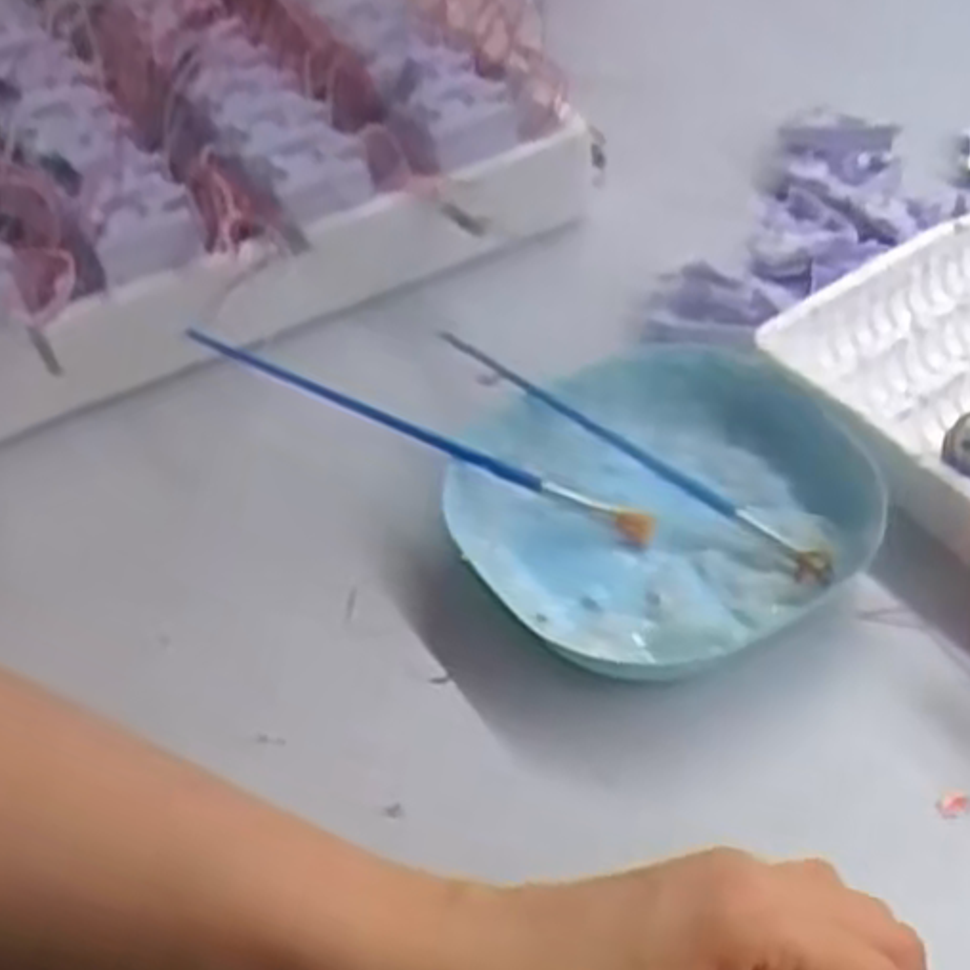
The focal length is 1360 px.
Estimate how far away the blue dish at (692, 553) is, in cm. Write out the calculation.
Edge pixels: (441, 513), (887, 513)
True span ≈ 15.3 cm
Apparent span = 887 - 441 = 446 px
Distance = focal length × true span / apparent span = 1360 × 15.3 / 446 = 46.7 cm
